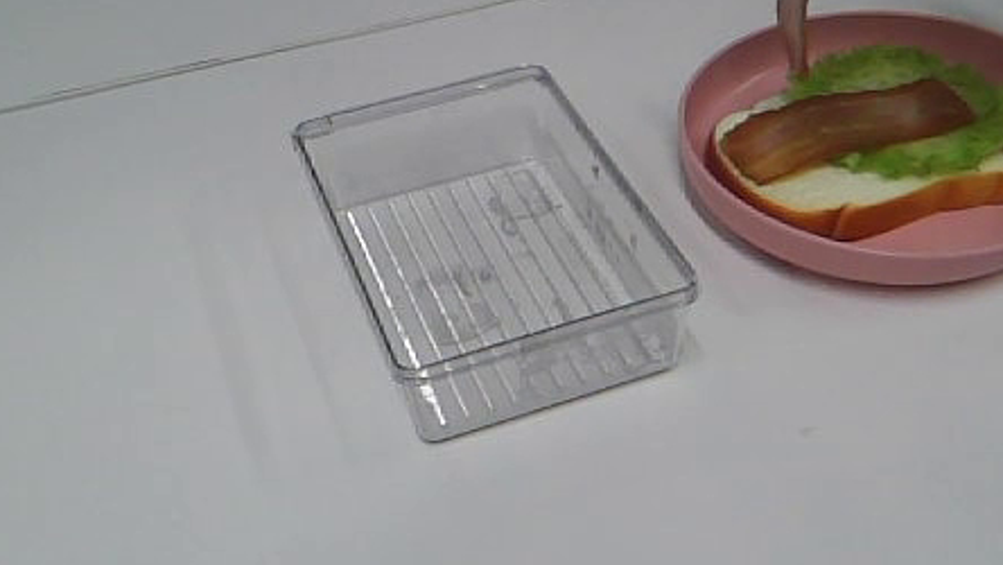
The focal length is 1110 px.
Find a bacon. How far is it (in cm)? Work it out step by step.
Position in the image: (805, 134)
Edge pixels: (728, 156), (957, 92)
Size in the image = √((957 - 728)² + (156 - 92)²) = 238 px
Real size ≈ 12.6 cm
Depth = focal length · real size / size in the image = 1110 · 12.6 / 238 = 58.8 cm
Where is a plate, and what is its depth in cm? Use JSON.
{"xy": [949, 247], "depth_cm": 53.9}
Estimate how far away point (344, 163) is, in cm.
56.7
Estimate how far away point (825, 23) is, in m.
0.63
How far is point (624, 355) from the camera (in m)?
0.48
